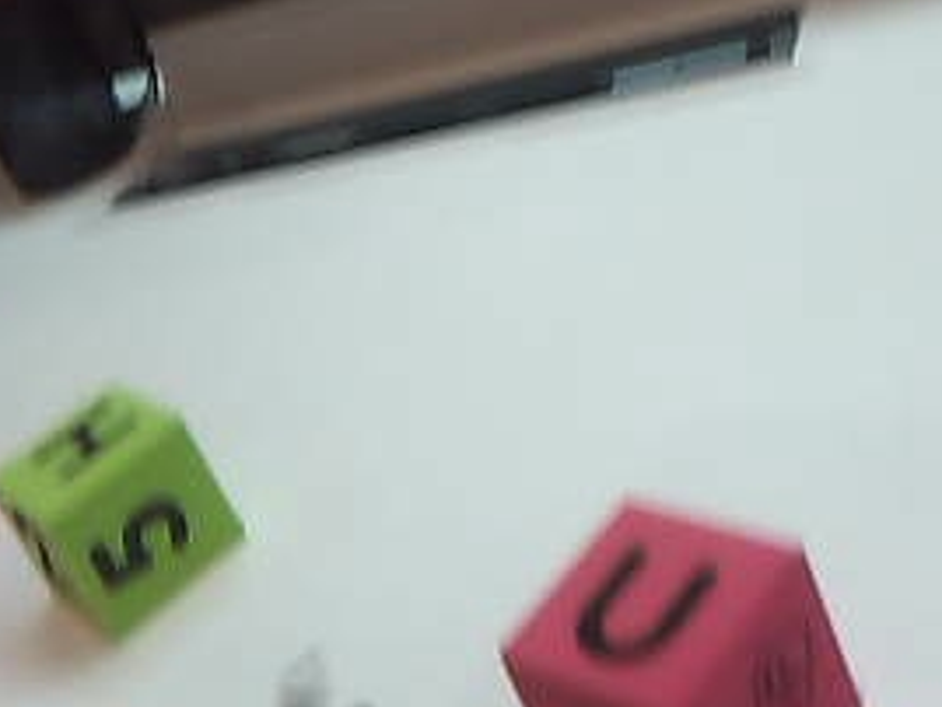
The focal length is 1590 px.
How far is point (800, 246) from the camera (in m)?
0.547
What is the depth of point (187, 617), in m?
0.496
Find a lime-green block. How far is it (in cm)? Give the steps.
Position in the image: (120, 509)
Edge pixels: (60, 424), (178, 589)
Span in pixels = sqrt((178 - 60)^2 + (589 - 424)^2) = 203 px
Real span ≈ 6.6 cm
Distance = focal length * real span / span in pixels = 1590 * 6.6 / 203 = 51.7 cm
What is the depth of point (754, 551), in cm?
34.9
